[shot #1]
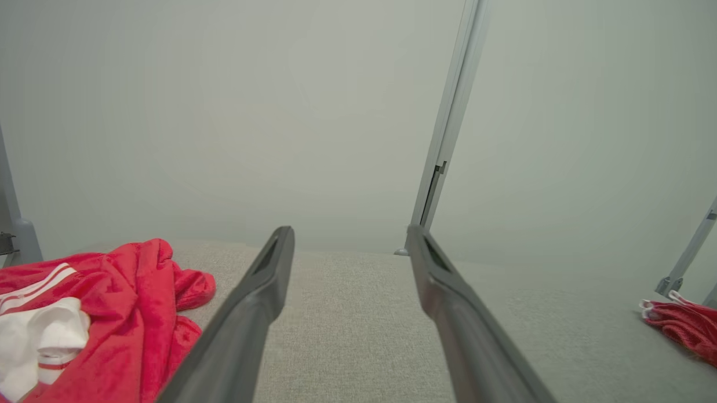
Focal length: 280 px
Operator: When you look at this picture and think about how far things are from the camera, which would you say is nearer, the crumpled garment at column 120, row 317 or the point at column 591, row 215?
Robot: crumpled garment at column 120, row 317
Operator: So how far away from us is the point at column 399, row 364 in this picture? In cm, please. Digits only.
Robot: 26.0
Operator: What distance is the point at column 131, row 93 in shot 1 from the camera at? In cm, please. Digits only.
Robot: 58.4
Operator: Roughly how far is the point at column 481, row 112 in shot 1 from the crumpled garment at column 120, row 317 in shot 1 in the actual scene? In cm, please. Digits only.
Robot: 77.4
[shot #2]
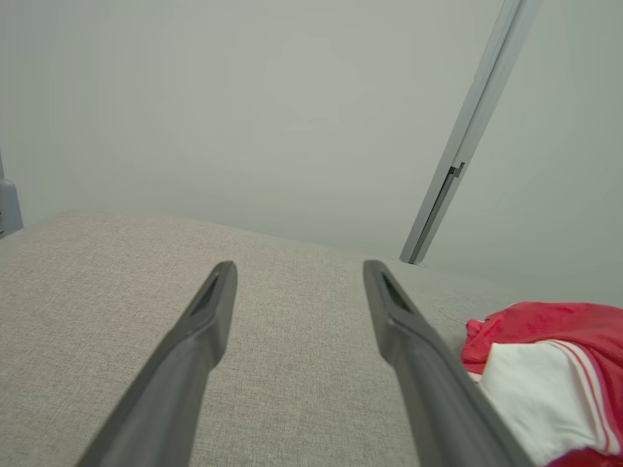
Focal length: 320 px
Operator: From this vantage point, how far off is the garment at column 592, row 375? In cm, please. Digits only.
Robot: 17.9
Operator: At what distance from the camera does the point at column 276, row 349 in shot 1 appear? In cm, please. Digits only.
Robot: 25.6
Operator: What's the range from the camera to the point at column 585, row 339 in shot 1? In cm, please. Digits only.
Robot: 33.6
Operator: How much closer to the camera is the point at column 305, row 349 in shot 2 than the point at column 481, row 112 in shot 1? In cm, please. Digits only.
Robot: 45.3
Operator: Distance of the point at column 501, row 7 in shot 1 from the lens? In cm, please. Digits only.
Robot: 64.4
